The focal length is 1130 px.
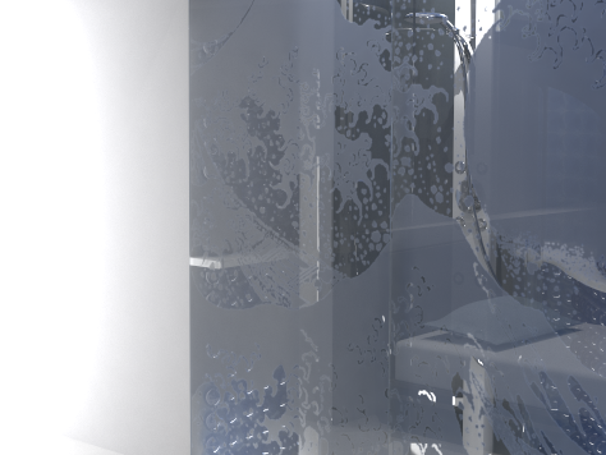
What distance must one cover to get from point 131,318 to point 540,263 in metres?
2.04

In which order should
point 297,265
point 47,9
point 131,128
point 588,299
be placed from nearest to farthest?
point 588,299
point 297,265
point 131,128
point 47,9

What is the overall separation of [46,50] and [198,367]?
5.36 feet

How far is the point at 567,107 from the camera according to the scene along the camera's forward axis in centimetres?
341

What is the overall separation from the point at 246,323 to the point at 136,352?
2.30 feet

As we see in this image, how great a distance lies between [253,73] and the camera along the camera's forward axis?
4276 mm

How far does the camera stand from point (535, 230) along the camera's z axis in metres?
3.51

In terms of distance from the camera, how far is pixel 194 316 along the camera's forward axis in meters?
4.60

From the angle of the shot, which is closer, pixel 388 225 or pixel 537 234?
pixel 537 234

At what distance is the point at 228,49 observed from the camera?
435 centimetres

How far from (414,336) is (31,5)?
8.23 feet

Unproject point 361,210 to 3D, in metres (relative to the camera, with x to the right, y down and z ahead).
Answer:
(0.21, -0.06, 3.99)

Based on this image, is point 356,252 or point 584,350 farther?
point 356,252

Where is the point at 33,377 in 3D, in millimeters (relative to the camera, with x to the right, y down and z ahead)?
(-1255, 699, 5382)

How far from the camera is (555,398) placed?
3.52 meters

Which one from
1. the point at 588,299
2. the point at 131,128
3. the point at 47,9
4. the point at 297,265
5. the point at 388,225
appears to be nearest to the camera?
the point at 588,299

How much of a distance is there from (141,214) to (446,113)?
1626 mm

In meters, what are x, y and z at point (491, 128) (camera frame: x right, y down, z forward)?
(0.60, -0.32, 3.58)

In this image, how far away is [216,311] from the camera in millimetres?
4510

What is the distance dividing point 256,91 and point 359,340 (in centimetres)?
102

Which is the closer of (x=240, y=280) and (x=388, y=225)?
(x=388, y=225)

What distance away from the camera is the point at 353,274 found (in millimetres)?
4040

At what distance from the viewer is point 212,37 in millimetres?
4405
